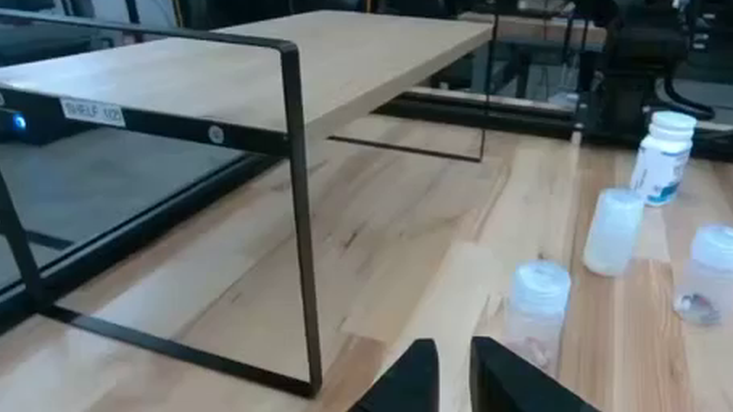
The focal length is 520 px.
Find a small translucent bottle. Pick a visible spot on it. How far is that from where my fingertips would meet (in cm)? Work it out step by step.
Where the fingertips would meet: at (452, 362), depth ≈ 11.0 cm
Small translucent bottle: at (719, 250), depth ≈ 33.4 cm
Ahead = object depth - fingertip depth = 33.4 - 11.0 = 22.4 cm
Right of the fingertips ≈ 19.3 cm
Down from the fingertips ≈ -3.3 cm
Distance = sqrt(ahead^2 + right^2 + down^2) = sqrt(22.4^2 + 19.3^2 + (-3.3)^2) = 29.8 cm
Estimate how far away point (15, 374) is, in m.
0.293
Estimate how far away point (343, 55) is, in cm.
35.7
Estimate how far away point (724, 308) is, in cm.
35.9
